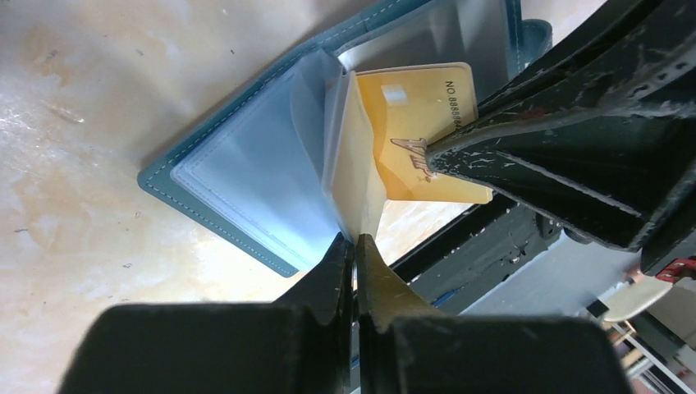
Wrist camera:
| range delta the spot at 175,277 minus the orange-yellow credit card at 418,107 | 3.9 centimeters |
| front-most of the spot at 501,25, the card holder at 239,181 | the spot at 501,25 |
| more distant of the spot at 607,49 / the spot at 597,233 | the spot at 597,233 |
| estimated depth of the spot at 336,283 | 9.0 centimeters |
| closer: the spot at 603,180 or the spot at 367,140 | the spot at 603,180 |
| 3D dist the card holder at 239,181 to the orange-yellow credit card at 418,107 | 7.7 centimeters |
